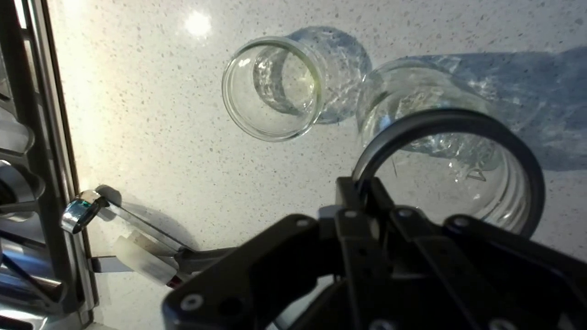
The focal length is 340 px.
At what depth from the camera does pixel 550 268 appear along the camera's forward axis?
97 mm

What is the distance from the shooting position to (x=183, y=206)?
41.8 cm

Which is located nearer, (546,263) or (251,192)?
(546,263)

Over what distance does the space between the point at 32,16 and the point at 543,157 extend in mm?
513

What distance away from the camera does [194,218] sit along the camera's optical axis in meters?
0.425

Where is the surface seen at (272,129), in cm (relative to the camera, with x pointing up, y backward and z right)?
(3.9, -34.9, -2.4)

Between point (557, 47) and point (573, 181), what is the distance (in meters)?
0.136

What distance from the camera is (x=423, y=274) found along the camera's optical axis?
0.095 metres

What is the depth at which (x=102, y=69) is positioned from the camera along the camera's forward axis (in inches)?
13.93

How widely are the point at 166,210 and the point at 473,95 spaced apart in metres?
0.365

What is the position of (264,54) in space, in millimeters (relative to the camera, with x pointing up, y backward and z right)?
(107, -320, -30)

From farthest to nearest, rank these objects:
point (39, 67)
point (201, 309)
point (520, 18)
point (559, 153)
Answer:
point (39, 67) > point (559, 153) > point (520, 18) > point (201, 309)

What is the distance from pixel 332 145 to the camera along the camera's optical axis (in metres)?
0.352

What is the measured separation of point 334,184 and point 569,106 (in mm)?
226

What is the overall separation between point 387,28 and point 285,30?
0.299 feet

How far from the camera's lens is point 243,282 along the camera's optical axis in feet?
0.300

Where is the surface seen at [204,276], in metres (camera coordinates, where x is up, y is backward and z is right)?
(-0.031, -0.094, -0.026)

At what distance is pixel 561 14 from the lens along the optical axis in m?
0.272

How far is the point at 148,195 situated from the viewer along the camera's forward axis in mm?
419

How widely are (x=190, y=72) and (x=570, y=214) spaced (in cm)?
41.6

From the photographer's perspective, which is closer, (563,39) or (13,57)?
(563,39)

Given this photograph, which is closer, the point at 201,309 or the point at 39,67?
the point at 201,309

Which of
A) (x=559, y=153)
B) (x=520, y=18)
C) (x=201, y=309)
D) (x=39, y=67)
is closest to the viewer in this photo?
(x=201, y=309)
